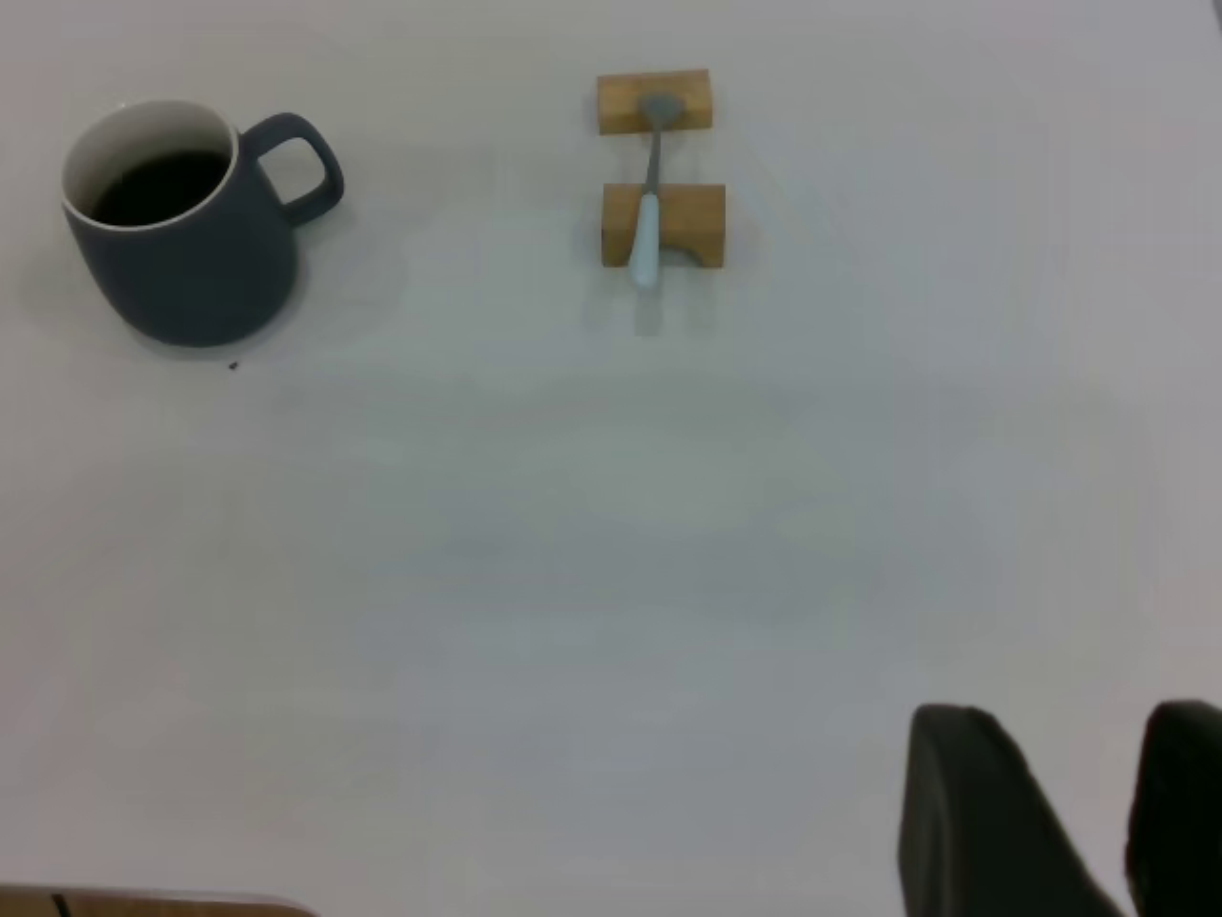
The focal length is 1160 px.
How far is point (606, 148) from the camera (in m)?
0.62
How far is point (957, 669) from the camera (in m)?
0.49
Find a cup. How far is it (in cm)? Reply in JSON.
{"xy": [180, 249], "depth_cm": 51.4}
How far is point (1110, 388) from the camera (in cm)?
55.0
